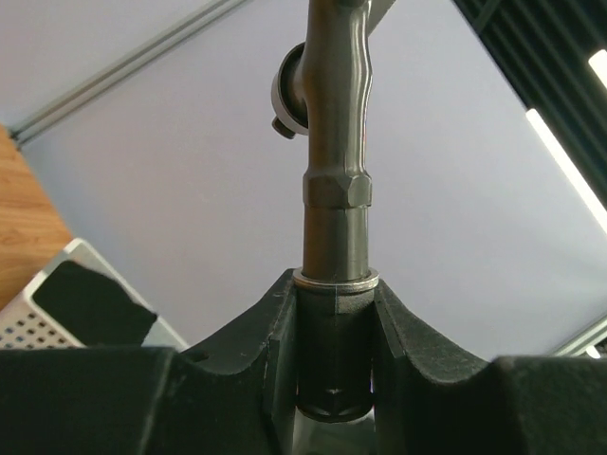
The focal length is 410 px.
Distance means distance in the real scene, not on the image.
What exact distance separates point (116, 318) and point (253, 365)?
0.639 metres

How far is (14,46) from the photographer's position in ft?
2.392

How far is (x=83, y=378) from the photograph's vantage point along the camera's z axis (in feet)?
0.112

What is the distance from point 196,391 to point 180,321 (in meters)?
0.889

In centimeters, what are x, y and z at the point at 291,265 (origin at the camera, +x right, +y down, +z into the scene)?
(-2.3, 8.1, 87.1)

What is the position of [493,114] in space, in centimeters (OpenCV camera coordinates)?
(41.5, -24.7, 85.9)

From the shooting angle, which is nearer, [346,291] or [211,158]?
[346,291]

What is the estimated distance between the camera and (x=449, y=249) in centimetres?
84.6

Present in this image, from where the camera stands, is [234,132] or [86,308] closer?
[86,308]

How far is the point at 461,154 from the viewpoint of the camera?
0.857m

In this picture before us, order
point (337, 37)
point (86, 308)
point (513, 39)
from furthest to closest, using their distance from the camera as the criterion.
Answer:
point (513, 39)
point (86, 308)
point (337, 37)

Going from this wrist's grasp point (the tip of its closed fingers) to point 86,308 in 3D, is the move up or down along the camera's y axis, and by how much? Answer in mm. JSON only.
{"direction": "down", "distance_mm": 95}

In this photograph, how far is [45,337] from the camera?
0.508 m

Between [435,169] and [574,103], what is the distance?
2.085 metres

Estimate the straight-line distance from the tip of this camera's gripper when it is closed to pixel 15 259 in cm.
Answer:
66.6

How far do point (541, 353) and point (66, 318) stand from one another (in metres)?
0.870

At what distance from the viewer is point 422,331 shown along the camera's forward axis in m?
0.090

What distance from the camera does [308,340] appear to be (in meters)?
0.115

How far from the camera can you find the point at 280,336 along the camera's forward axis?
8.7 centimetres

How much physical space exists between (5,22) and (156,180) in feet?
1.146

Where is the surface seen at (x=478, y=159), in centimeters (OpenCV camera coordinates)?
(37.8, -14.7, 85.4)

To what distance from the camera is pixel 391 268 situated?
0.854 m

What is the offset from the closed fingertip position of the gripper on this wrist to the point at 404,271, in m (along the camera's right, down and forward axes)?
(0.202, 0.073, 0.702)

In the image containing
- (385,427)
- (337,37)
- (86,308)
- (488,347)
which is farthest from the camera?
(488,347)

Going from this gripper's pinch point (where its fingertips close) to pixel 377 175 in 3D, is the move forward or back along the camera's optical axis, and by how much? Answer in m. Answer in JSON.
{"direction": "forward", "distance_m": 0.719}
